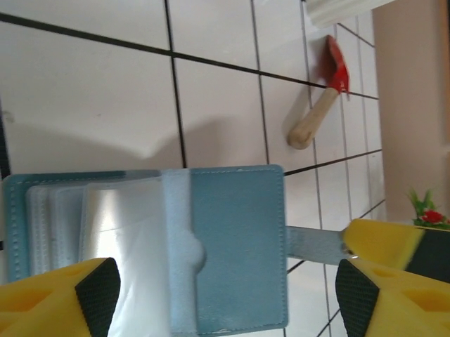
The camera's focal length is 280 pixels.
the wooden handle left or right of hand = Right
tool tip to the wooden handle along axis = 19.6 centimeters
